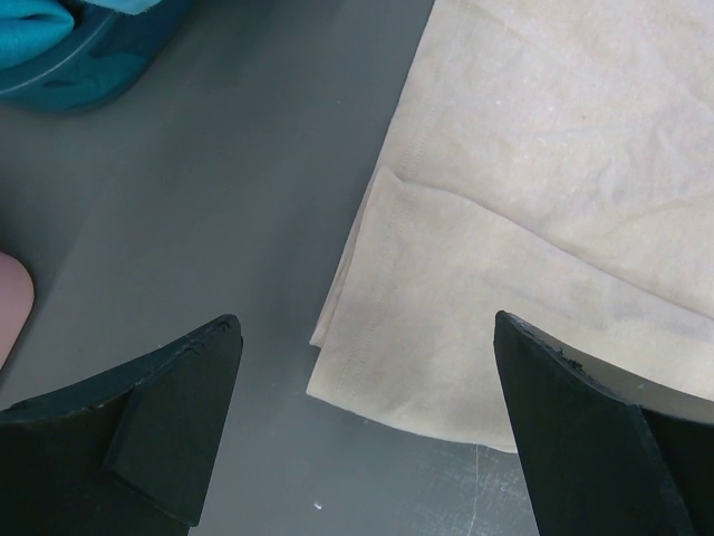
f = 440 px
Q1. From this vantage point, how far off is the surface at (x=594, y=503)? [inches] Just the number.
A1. 3.3

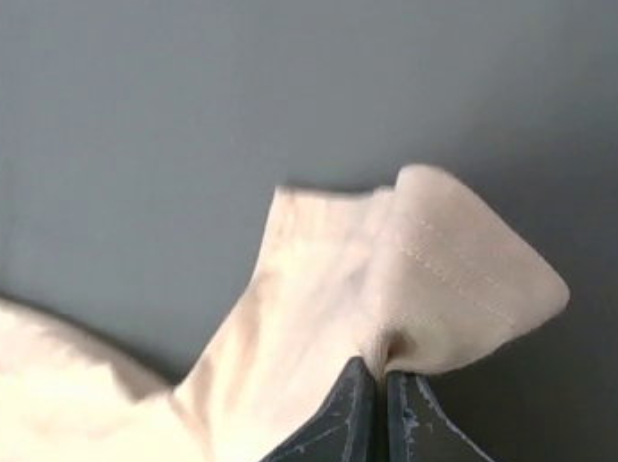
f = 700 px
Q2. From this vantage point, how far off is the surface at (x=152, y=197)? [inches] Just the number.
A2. 12.8

